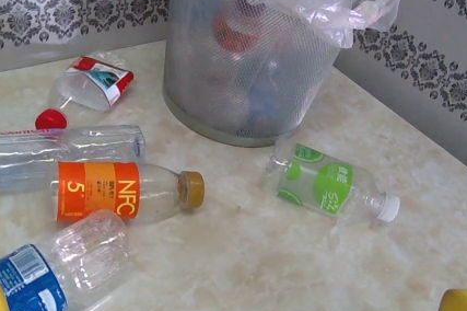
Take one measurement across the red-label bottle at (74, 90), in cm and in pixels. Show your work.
Actual size ≈ 6.9 cm
Endpoints: (60, 76), (100, 116)
Size in the image = sqrt((100 - 60)^2 + (116 - 76)^2) = 57 px
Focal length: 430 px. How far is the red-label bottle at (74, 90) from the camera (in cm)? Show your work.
Depth = focal length * actual size / size in the image = 430 * 6.9 / 57 = 52.1 cm
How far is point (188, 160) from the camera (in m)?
0.538
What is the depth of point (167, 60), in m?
0.571
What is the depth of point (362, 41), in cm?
78.3
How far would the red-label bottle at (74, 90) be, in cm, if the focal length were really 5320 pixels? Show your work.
Depth = focal length * actual size / size in the image = 5320 * 6.9 / 57 = 644.0 cm
